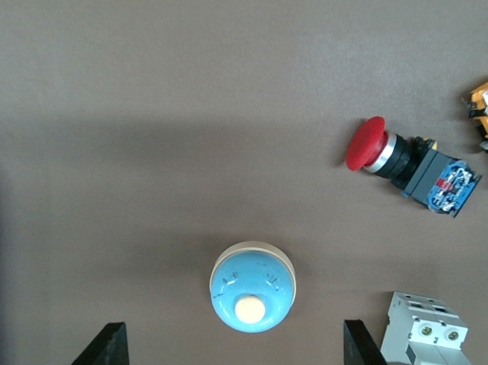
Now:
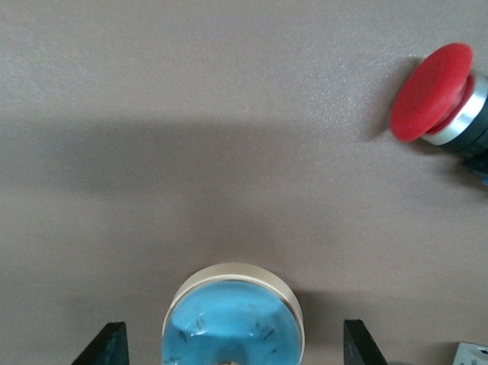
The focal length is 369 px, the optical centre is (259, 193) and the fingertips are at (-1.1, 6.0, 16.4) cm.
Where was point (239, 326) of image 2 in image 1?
[257, 275]
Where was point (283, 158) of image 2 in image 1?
[283, 177]
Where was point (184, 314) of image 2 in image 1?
[225, 269]
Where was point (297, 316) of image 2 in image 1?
[291, 272]
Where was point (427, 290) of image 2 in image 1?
[372, 258]
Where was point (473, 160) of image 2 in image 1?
[394, 180]
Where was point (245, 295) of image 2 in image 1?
[261, 259]
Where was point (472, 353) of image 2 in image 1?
[399, 297]
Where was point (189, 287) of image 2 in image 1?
[228, 254]
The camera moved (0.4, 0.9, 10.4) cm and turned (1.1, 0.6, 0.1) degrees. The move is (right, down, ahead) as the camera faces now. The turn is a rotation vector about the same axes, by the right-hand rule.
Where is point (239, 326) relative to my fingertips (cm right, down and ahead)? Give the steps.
Same point in image 1: (257, 275)
Lens distortion: small
Without the rotation = (257, 275) rotated by (-1.1, -0.6, -0.1) degrees = (253, 282)
Parallax in y = 282 - 326 = -44 px
Pixels from centre = 282 - 193 = 89 px
Depth = (focal length * move down - pixels from centre * move ahead) / parallax = (369 * 0.9 - 89 * 10.4) / (-44) = (332.1 - 925.6) / (-44) = -593.5 / (-44) = 13.5 cm
Right of the camera = (x - centre x) * depth / focal length = (239 - 259) * 13.5 / 369 = -0.7 cm
Down from the camera = (y - centre y) * depth / focal length = (326 - 193) * 13.5 / 369 = 4.9 cm
Offset = (right, down, depth) - fingertips = (-0.7, 4.9, 13.5) - (-1.1, 6.0, 16.4) = (0.4, -1.1, -2.9) cm
Would closing now pinch that exact spot? maybe
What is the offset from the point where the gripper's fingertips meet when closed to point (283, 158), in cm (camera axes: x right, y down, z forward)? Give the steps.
Same point in image 1: (283, 177)
Lens distortion: small
Without the rotation = (283, 177) rotated by (-1.1, -0.6, -0.1) degrees = (279, 184)
Parallax in y = 184 - 158 = 26 px
Pixels from centre = 184 - 193 = -9 px
Depth = (focal length * move down - pixels from centre * move ahead) / parallax = (369 * 0.9 - (-9) * 10.4) / 26 = (332.1 - (-93.6)) / 26 = 425.7 / 26 = 16.4 cm
Right of the camera = (x - centre x) * depth / focal length = (283 - 259) * 16.4 / 369 = 1.1 cm
Down from the camera = (y - centre y) * depth / focal length = (158 - 193) * 16.4 / 369 = -1.6 cm
Offset = (right, down, depth) - fingertips = (1.1, -1.6, 16.4) - (-1.1, 6.0, 16.4) = (2.2, -7.6, 0.0) cm
Would closing now pinch that exact spot? no
